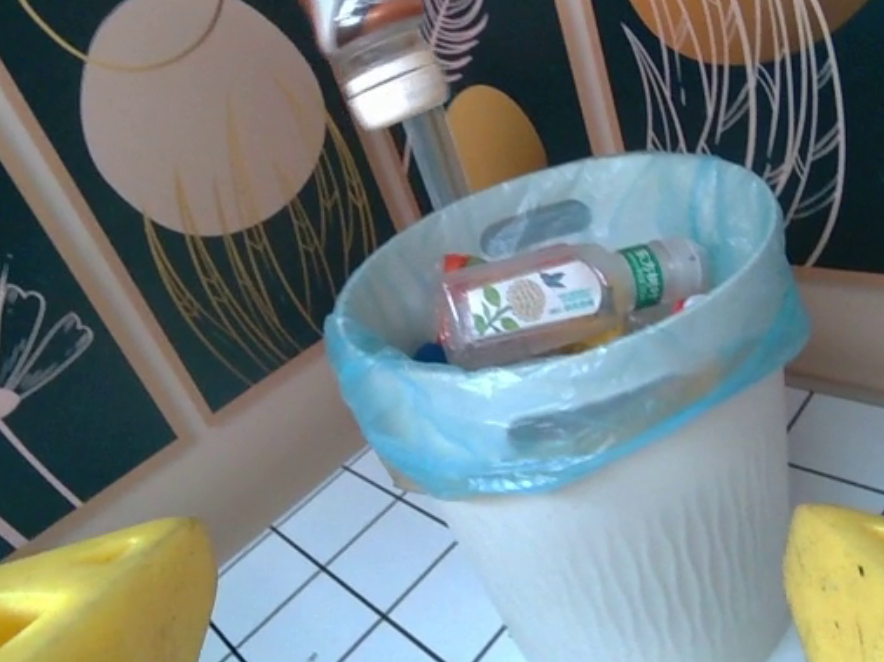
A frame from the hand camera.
If the gripper pushed the bottle at 558,297 sideways away from itself, which way would the bottle at 558,297 slide, left or right, from the camera's view? -> right
If you had to point to where the bin at 609,479 is, would you point left or right of centre? -> right
Is it false that the bin at 609,479 sits left of the photo's centre? -> yes
